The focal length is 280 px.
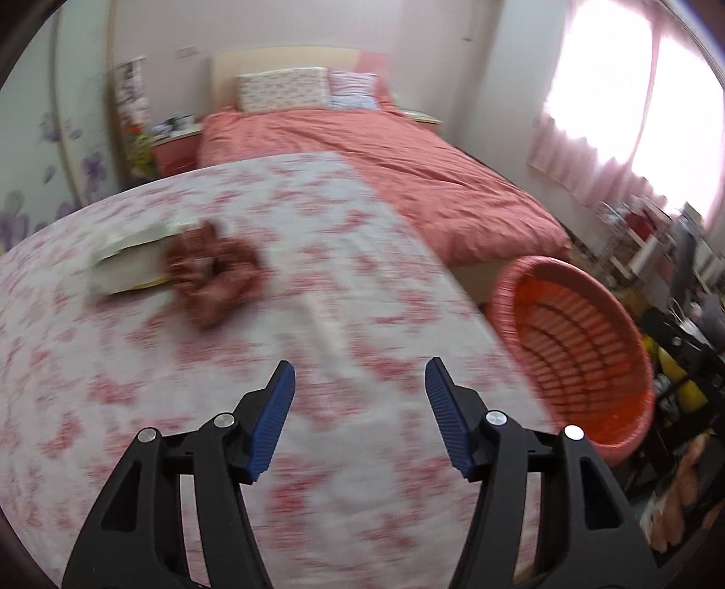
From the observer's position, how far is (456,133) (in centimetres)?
275.5

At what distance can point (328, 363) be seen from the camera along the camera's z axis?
184 millimetres

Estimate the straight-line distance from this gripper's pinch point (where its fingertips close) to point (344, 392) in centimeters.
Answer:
5.0

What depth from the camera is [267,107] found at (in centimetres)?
159.3

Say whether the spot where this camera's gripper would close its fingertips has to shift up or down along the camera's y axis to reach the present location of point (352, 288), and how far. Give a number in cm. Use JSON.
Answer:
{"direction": "up", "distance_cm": 4.1}

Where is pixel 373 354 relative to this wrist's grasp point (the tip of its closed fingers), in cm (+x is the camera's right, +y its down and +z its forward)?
(0.9, 0.6, 6.3)

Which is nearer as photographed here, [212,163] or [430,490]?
[430,490]

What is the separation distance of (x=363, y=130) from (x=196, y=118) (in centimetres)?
139.7

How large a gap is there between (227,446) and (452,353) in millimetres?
175

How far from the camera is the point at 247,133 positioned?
1300 mm

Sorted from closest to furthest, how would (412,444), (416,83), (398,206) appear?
(412,444) → (398,206) → (416,83)

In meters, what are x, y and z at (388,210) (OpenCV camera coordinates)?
(0.032, -0.104, 0.327)

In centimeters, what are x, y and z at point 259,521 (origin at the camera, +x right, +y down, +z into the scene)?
(-5.6, 12.3, 10.8)

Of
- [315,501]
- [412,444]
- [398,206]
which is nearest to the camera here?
[315,501]

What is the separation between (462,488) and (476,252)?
2.489 ft

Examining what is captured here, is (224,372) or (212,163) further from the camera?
(212,163)

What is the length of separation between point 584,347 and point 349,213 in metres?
0.420

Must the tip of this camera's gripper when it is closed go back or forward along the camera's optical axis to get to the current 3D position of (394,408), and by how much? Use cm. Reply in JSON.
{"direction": "forward", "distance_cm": 3.7}

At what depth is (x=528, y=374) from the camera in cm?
19.7

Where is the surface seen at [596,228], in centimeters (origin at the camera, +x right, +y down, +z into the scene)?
(190.2, -54.4, 161.1)

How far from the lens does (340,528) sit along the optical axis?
0.372 feet

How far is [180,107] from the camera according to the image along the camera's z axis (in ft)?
4.865

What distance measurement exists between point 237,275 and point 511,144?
2.985 metres

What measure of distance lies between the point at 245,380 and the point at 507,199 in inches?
47.45

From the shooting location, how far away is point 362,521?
0.117 meters

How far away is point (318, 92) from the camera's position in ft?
5.556

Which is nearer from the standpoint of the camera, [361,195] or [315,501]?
[315,501]
